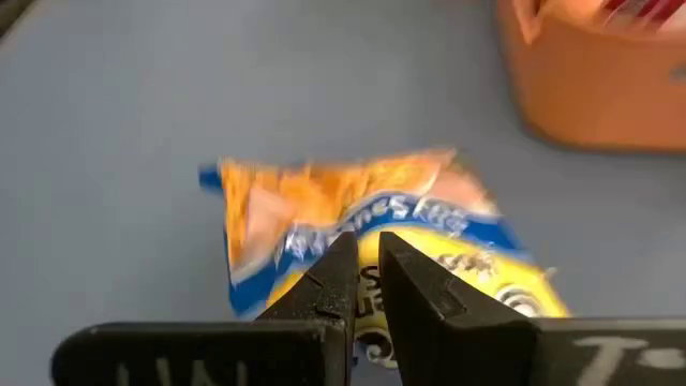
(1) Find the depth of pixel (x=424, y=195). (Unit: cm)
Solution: roughly 13.5 cm
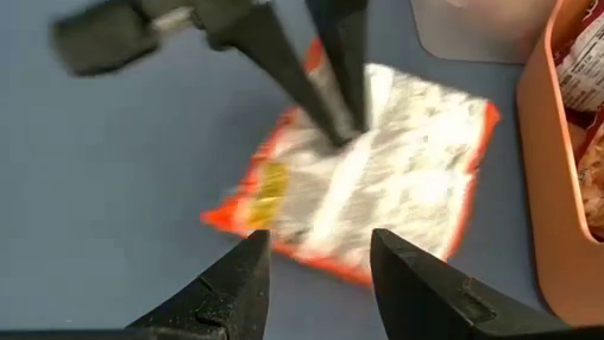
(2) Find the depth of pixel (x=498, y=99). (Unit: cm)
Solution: roughly 26.7 cm
